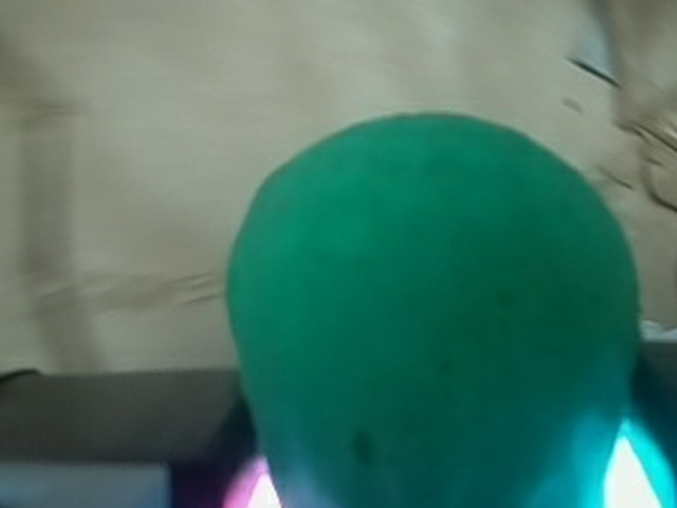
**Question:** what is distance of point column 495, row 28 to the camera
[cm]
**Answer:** 12.5

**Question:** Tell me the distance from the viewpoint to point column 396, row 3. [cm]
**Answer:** 12.6

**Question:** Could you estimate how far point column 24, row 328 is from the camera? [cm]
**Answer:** 13.9

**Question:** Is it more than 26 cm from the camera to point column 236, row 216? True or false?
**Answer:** False.

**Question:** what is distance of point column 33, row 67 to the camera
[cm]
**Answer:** 13.3

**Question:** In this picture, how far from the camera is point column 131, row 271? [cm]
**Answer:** 13.6

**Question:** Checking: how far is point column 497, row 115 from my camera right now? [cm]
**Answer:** 12.7

